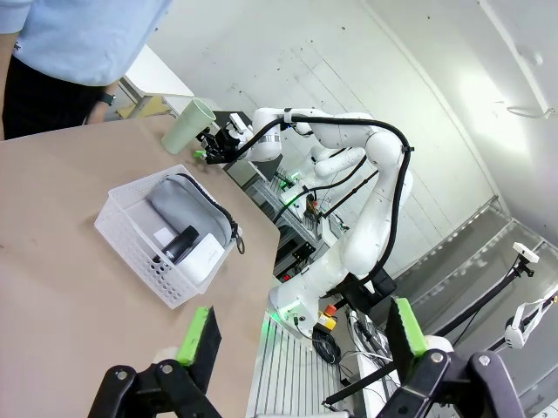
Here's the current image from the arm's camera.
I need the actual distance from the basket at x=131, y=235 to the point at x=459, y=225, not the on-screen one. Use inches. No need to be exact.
147
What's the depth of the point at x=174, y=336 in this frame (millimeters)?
450
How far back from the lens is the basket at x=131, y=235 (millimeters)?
443
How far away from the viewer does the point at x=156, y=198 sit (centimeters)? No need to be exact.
62
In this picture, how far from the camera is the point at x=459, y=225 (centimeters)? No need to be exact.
333
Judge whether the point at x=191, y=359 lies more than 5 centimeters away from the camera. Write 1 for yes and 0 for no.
1
